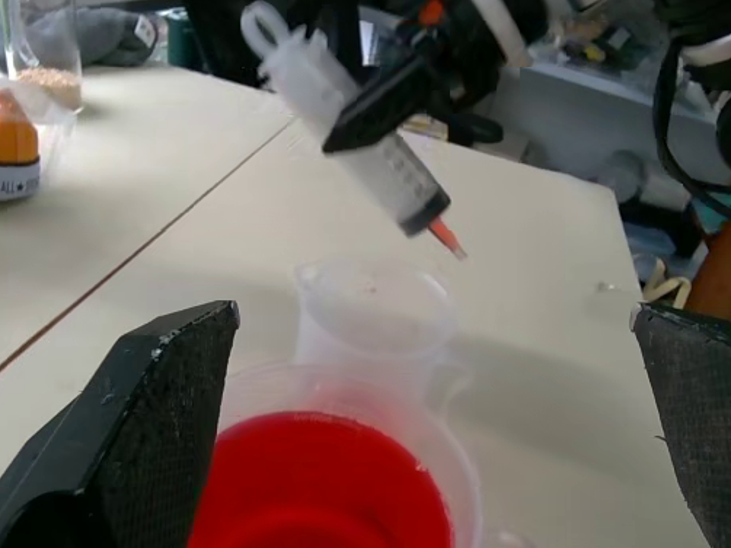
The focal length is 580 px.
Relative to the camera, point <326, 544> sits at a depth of 20.9 centimetres.
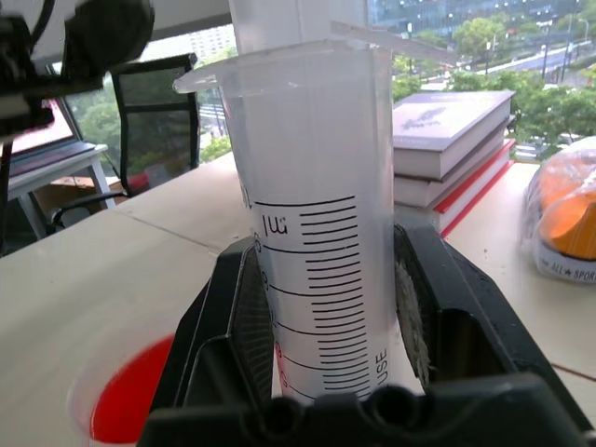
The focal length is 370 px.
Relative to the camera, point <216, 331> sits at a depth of 6.3 centimetres.
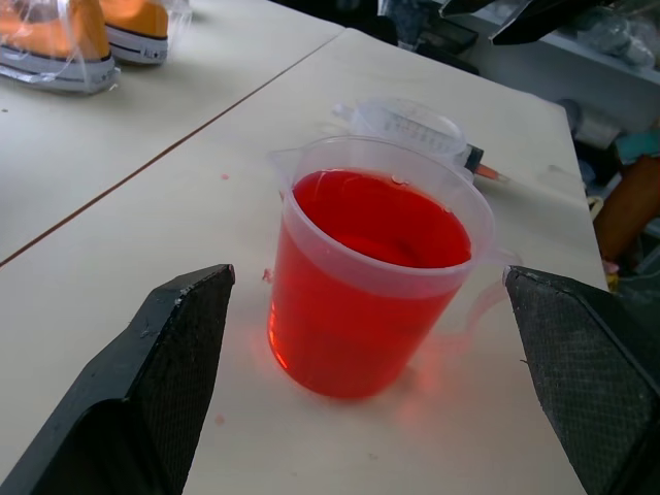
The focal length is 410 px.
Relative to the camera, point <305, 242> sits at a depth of 15.1 centimetres.
